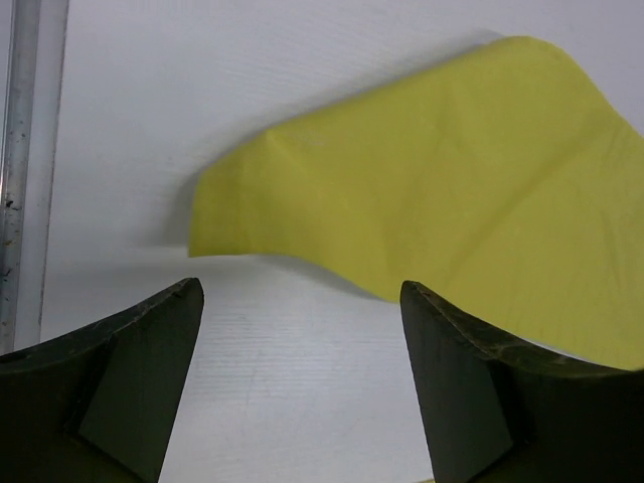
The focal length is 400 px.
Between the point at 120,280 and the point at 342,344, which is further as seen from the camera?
the point at 342,344

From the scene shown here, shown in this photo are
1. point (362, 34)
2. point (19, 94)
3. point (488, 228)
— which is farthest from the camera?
point (488, 228)

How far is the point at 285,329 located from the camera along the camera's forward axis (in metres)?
0.224

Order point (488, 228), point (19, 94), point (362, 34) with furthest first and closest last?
point (488, 228) → point (362, 34) → point (19, 94)

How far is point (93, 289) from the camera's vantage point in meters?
0.182

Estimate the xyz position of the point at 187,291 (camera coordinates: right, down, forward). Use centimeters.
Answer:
(-4.4, 1.6, 13.7)

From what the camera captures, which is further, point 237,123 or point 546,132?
point 546,132

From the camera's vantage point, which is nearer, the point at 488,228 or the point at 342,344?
the point at 342,344

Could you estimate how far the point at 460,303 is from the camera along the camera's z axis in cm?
27.6

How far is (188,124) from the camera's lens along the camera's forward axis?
195 mm

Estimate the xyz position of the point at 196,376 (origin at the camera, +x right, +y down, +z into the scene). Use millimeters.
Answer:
(-61, 69, 205)

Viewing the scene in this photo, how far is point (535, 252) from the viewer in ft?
0.999

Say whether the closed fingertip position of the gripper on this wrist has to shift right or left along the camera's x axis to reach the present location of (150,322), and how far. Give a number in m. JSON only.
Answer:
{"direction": "left", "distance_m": 0.039}

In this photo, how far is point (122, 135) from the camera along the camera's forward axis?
0.600 feet

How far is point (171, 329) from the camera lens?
4.78 inches

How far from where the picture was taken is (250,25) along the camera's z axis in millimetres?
204

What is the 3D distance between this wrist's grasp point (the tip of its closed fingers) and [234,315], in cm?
7.5

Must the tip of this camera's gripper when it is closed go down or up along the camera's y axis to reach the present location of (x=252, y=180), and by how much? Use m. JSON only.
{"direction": "up", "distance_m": 0.049}

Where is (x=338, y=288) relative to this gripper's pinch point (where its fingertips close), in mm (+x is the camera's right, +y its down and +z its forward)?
(20, 9, 87)

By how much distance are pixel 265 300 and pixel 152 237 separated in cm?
6.7

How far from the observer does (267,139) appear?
7.88 inches

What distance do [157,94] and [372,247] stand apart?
0.469 ft

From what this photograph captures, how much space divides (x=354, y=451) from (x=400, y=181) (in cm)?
17.3

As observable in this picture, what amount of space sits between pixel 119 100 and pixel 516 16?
0.274 meters

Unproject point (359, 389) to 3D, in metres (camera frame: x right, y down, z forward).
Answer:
(0.029, 0.091, 0.248)

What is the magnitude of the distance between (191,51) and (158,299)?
0.438 feet

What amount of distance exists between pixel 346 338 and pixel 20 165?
0.188 metres
